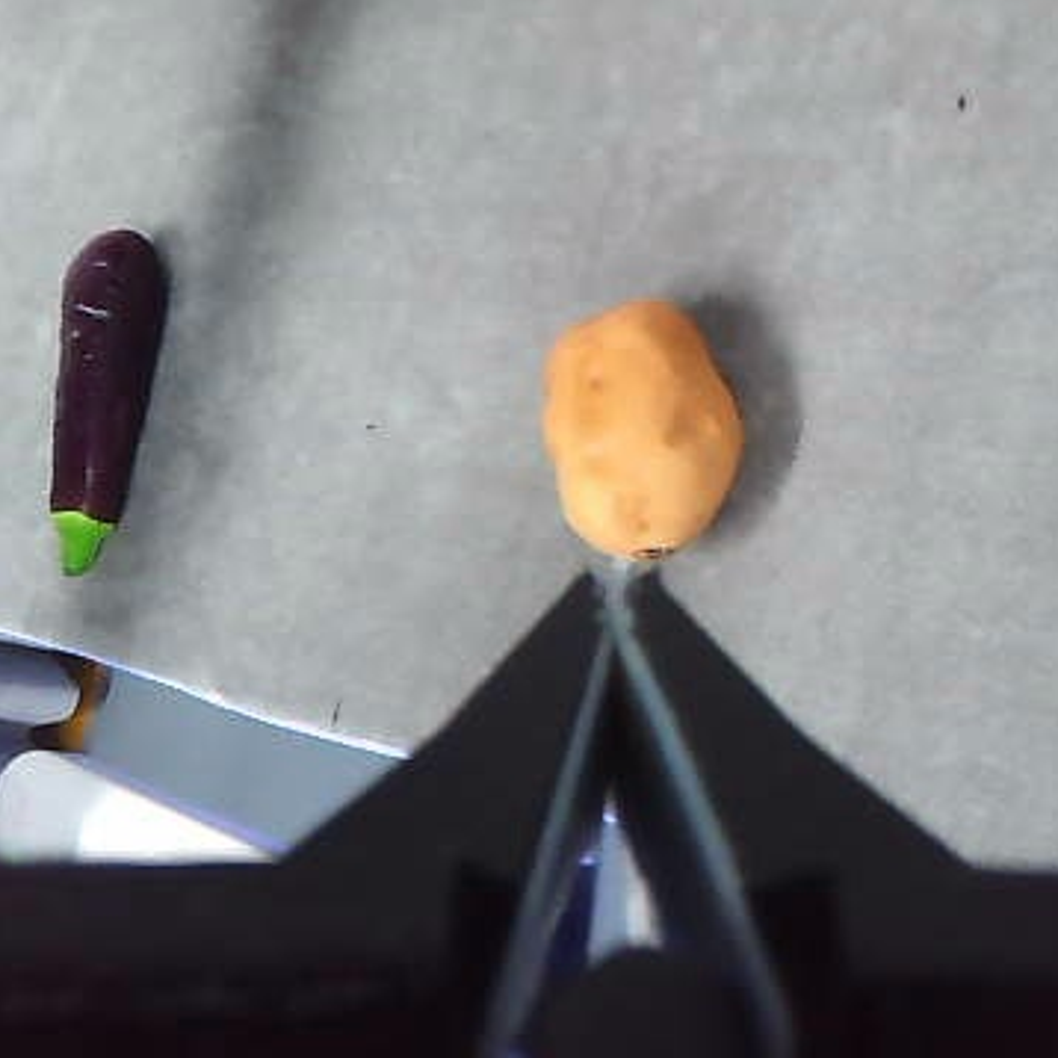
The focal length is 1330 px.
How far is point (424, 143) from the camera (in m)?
0.61
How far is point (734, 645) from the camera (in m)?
0.44
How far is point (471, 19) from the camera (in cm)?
61.3
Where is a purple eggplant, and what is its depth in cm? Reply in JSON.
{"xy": [110, 394], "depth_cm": 64.0}
